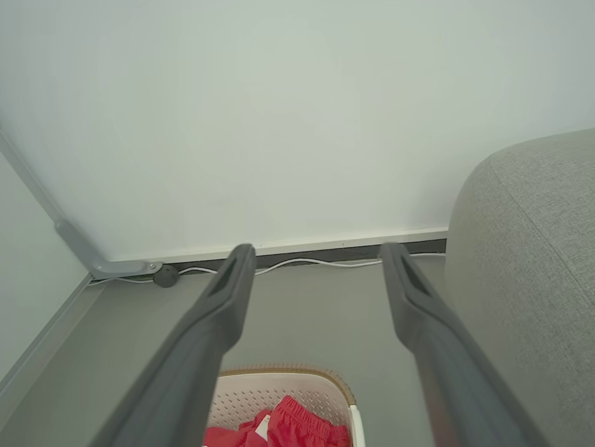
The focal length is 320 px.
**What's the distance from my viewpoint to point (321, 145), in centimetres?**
It's about 59.9 cm away.

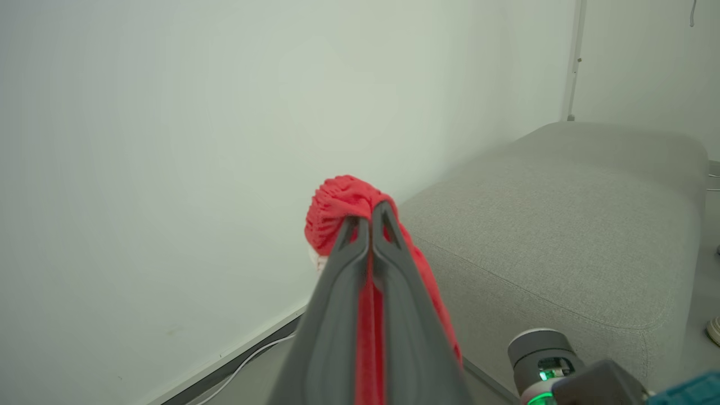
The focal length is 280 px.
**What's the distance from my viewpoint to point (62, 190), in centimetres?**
It's about 38.3 cm away.

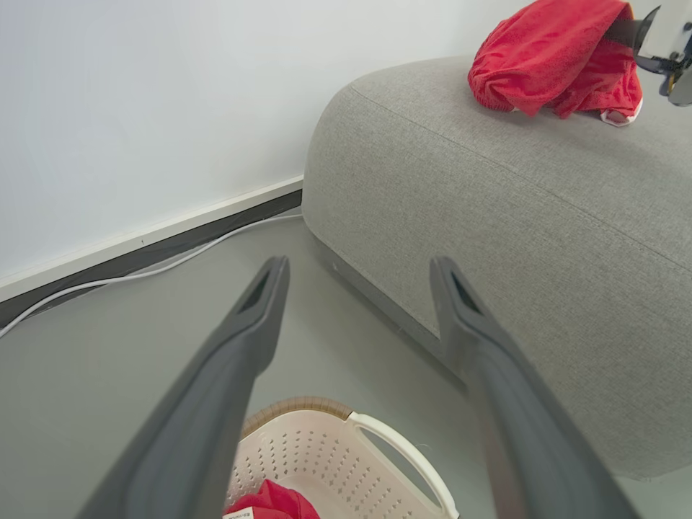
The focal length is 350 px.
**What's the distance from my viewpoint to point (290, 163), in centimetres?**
It's about 64.0 cm away.

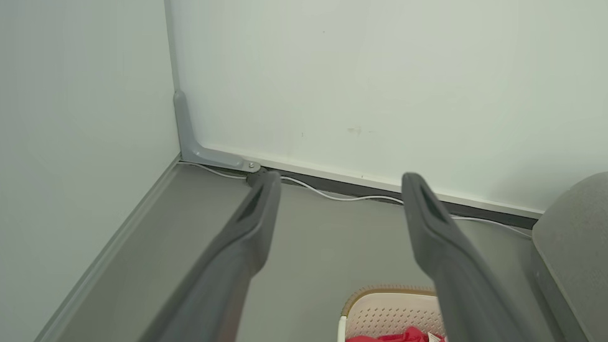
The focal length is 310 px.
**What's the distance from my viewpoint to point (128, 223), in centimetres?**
It's about 57.7 cm away.

